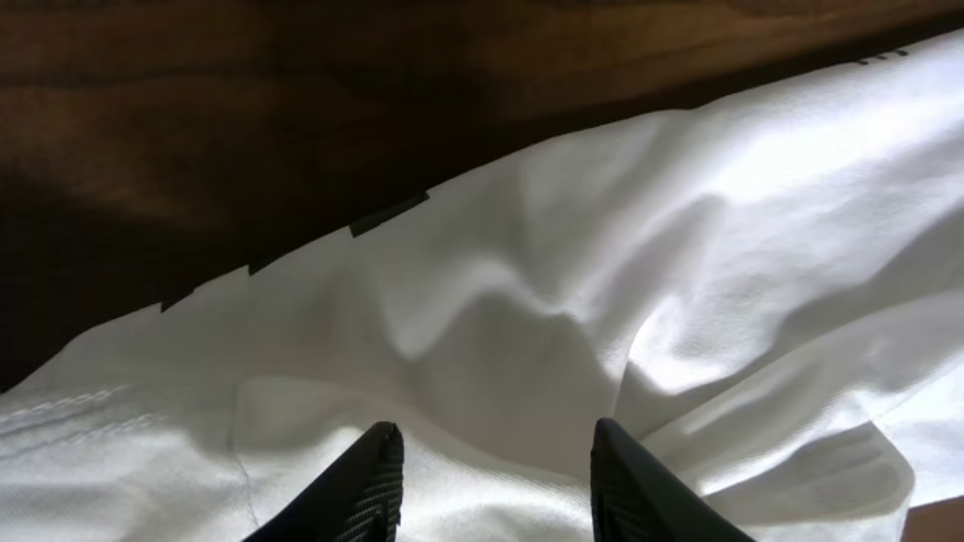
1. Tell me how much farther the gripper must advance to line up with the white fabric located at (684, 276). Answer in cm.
Roughly 4.6 cm ahead of the tips.
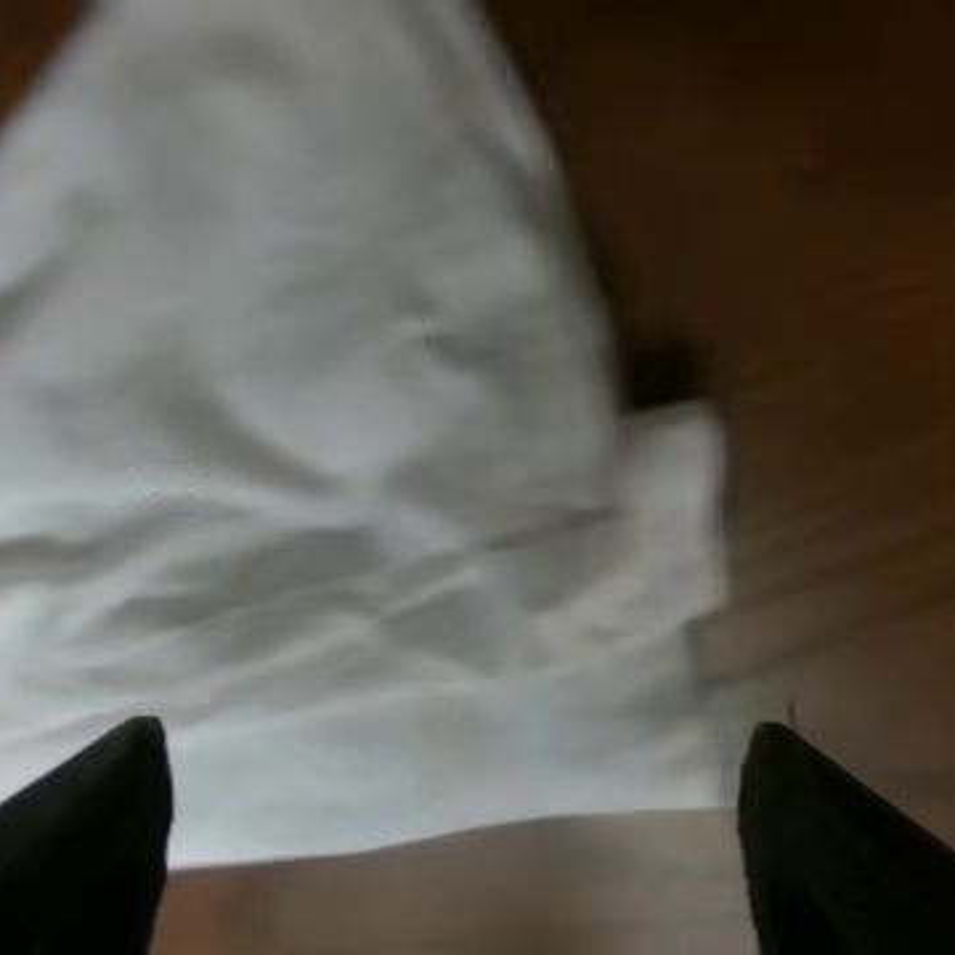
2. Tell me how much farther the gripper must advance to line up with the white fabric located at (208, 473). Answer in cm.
Roughly 10.6 cm ahead of the tips.
